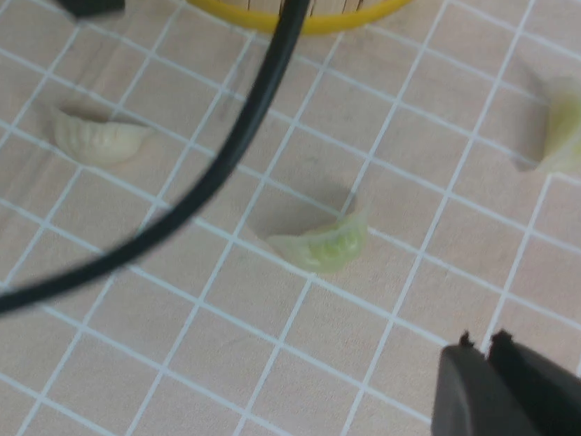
The true width of the off-white dumpling at pixel (100, 145) is 27 mm.
In camera coordinates, the off-white dumpling at pixel (100, 145) has a depth of 376 mm.
The physical length of the off-white dumpling at pixel (100, 145) comes to roughly 51 mm.
